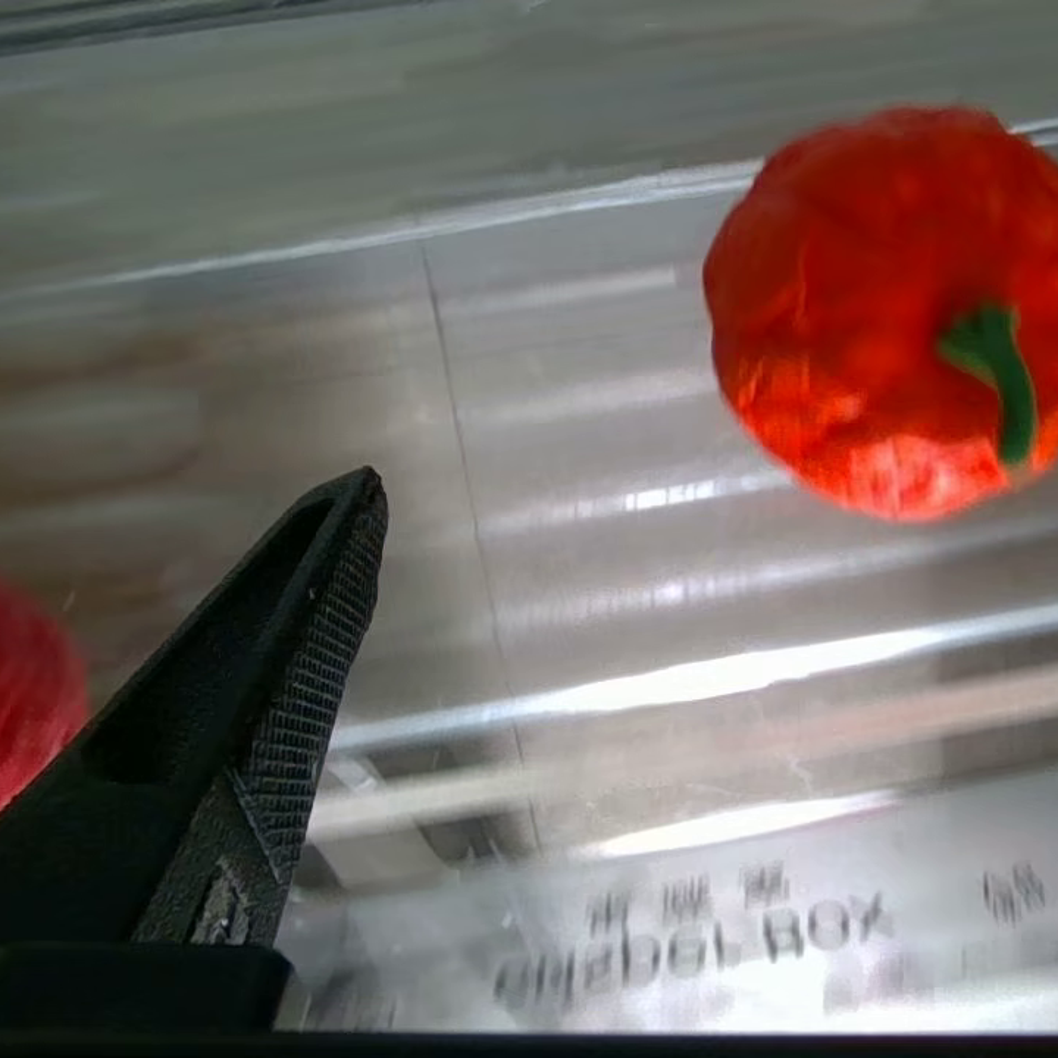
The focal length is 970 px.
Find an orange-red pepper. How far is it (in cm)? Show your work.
Pixel: (913, 259)
Opposite edges: (795, 473), (1030, 145)
Apparent size = sqrt((1030 - 795)^2 + (473 - 145)^2) = 403 px
Physical size ≈ 7.1 cm
Distance = focal length * physical size / apparent size = 970 * 7.1 / 403 = 17.1 cm
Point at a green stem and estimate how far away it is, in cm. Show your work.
Pixel: (979, 350)
Opposite edges: (966, 316), (1034, 438)
Apparent size = sqrt((1034 - 966)^2 + (438 - 316)^2) = 140 px
Physical size ≈ 2.4 cm
Distance = focal length * physical size / apparent size = 970 * 2.4 / 140 = 16.6 cm
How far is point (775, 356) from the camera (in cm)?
17.7
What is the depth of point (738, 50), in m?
0.274
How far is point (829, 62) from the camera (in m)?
0.277
